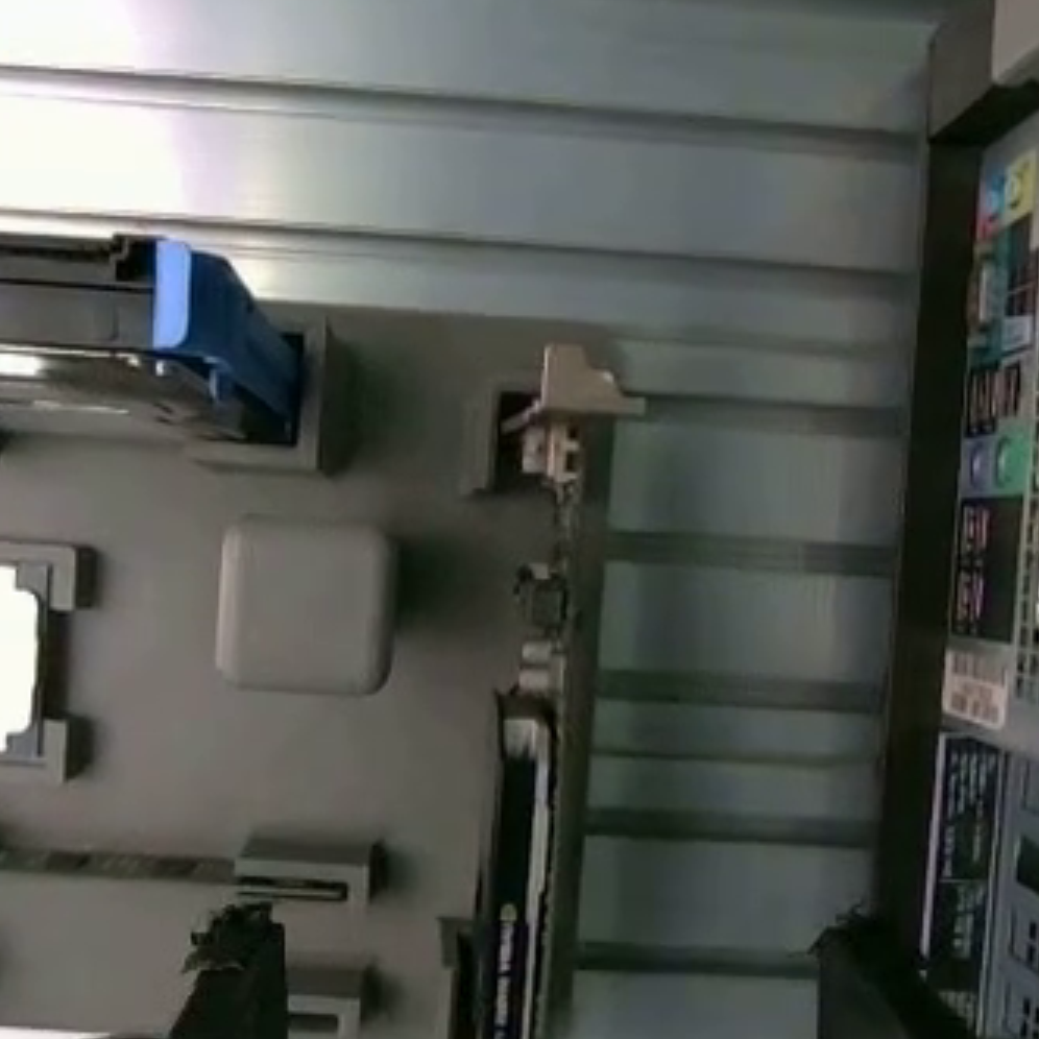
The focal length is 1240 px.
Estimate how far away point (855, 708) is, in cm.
35.5
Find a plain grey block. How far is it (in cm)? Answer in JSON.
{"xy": [308, 586], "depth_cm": 20.5}
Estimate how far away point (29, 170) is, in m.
0.345
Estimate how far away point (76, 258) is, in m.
0.194
